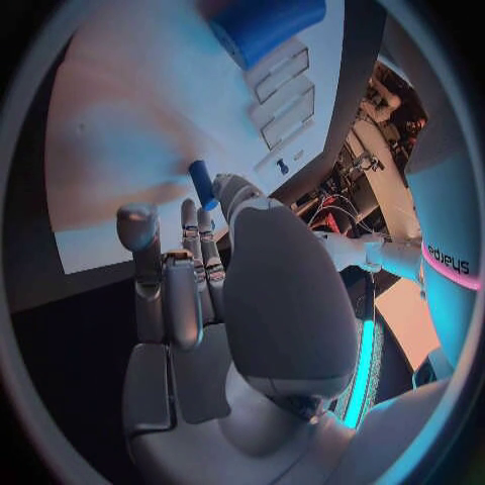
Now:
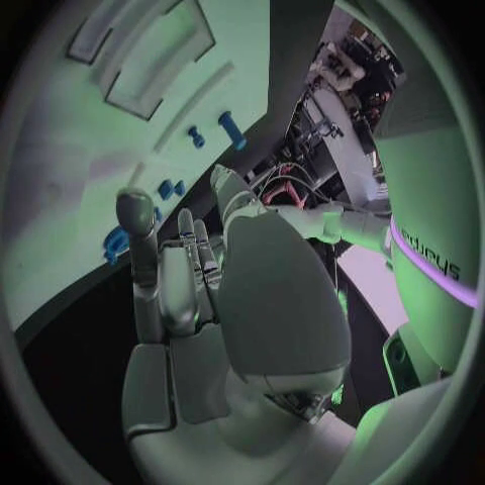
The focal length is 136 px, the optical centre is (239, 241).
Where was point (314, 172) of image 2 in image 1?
[356, 206]
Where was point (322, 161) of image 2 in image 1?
[364, 195]
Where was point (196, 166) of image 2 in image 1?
[269, 187]
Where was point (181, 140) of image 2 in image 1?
[271, 165]
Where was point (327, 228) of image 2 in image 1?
[369, 258]
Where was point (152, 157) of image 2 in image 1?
[250, 172]
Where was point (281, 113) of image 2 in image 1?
[332, 151]
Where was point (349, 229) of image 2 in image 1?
[388, 259]
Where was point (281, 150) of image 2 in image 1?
[327, 181]
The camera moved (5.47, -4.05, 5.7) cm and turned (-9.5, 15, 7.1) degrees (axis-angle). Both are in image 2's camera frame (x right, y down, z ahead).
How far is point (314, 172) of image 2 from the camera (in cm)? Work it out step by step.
Match in image 1: (356, 206)
Lens distortion: too large to triangulate
Depth by eye ≈ 124.7 cm
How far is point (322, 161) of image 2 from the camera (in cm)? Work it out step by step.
Match in image 1: (364, 195)
Lens distortion: too large to triangulate
Depth by eye ≈ 123.2 cm
